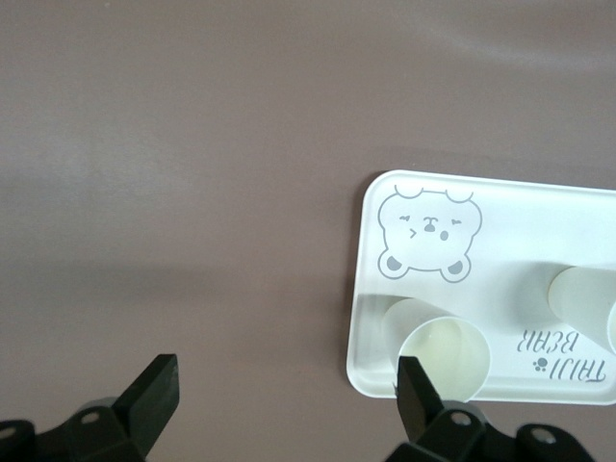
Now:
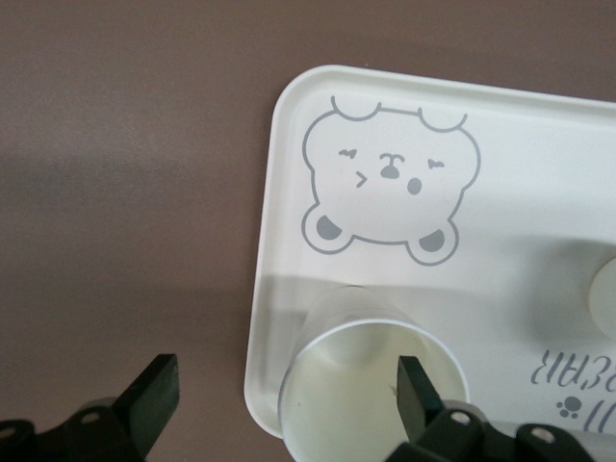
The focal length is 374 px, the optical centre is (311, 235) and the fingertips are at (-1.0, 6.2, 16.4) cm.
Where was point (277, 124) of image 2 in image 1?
[366, 204]
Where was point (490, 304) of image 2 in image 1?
[490, 304]
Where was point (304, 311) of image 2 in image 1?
[380, 315]
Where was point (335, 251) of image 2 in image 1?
[398, 277]
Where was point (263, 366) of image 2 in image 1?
[355, 352]
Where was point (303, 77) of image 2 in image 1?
[381, 177]
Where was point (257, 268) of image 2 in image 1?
[354, 291]
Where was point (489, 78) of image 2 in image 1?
[484, 172]
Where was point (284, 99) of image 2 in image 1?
[370, 190]
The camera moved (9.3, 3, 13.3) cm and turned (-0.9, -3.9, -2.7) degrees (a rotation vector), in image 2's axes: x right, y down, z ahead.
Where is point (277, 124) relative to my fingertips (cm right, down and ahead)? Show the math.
Match in image 1: (366, 204)
Lens distortion: small
Without the rotation = (366, 204) rotated by (0.9, 3.9, 2.7) degrees = (394, 201)
Parallax in x = 394 - 277 = 117 px
Pixels from centre = 394 - 311 = 83 px
Depth = (focal length * move right - pixels from centre * move ahead) / parallax = (374 * 9.3 - 83 * 13.3) / 117 = (3478.2 - 1103.9) / 117 = 2374.3 / 117 = 20.3 cm
Right of the camera = (x - centre x) * depth / focal length = (277 - 311) * 20.3 / 374 = -1.8 cm
Down from the camera = (y - centre y) * depth / focal length = (124 - 235) * 20.3 / 374 = -6.0 cm
From the fingertips = (right, down, depth) - fingertips = (-1.8, -6.0, 20.3) - (-1.0, 6.2, 16.4) = (-0.8, -12.2, 3.9) cm
Between the fingers? no
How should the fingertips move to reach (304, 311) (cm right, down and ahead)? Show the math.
Match in image 1: (380, 315)
Lens distortion: small
Without the rotation = (380, 315) rotated by (0.9, 3.9, 2.7) degrees = (403, 314)
Parallax in x = 403 - 304 = 99 px
Pixels from centre = 403 - 311 = 92 px
Depth = (focal length * move right - pixels from centre * move ahead) / parallax = (374 * 9.3 - 92 * 13.3) / 99 = (3478.2 - 1223.6) / 99 = 2254.6 / 99 = 22.8 cm
Right of the camera = (x - centre x) * depth / focal length = (304 - 311) * 22.8 / 374 = -0.4 cm
Down from the camera = (y - centre y) * depth / focal length = (311 - 235) * 22.8 / 374 = 4.6 cm
From the fingertips = (right, down, depth) - fingertips = (-0.4, 4.6, 22.8) - (-1.0, 6.2, 16.4) = (0.6, -1.6, 6.4) cm
Between the fingers? no
